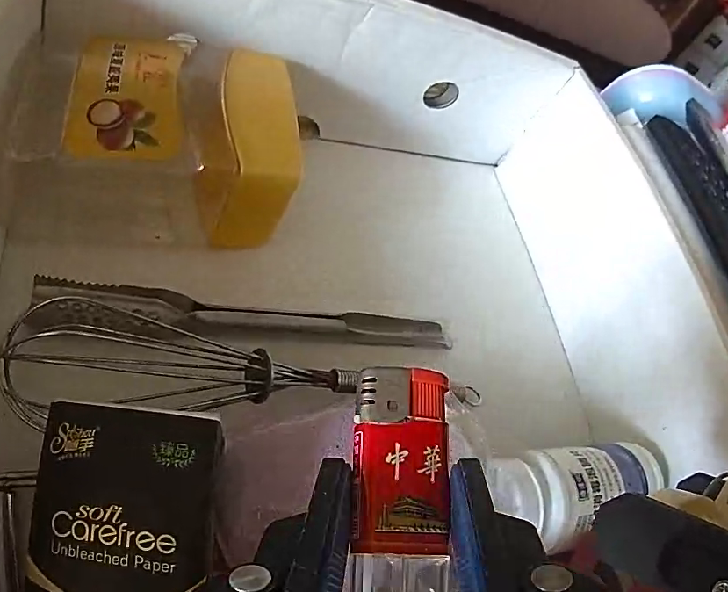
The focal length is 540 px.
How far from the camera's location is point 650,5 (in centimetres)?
103.0

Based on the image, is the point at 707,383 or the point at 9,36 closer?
the point at 9,36

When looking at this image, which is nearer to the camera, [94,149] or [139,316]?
[94,149]

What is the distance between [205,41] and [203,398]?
166mm

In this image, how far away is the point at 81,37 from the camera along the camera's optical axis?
205mm

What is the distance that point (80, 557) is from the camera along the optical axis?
0.111 m

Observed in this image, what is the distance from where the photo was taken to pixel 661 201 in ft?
0.810

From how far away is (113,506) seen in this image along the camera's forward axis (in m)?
0.119

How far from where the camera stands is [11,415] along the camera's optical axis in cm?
16.6

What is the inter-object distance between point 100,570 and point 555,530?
0.164 meters

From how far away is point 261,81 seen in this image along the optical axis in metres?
0.231

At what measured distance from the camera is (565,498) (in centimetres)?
19.3

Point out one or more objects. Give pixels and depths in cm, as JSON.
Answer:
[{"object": "yellow-capped bottle", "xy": [167, 150], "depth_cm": 19.4}, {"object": "white cardboard box", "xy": [623, 264], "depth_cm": 26.5}, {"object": "red lighter", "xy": [401, 475], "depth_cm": 11.5}, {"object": "black tissue pack", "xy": [123, 519], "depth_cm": 11.9}, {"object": "whisk", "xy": [140, 370], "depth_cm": 19.9}]

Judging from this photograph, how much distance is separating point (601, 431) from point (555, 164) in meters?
0.162

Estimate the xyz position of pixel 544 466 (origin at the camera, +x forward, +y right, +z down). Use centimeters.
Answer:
(20.3, 7.3, 6.9)

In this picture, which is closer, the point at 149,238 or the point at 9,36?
the point at 9,36

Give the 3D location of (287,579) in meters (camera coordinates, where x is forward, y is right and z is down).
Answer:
(0.076, -0.013, 0.044)

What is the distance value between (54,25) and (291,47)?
119 millimetres
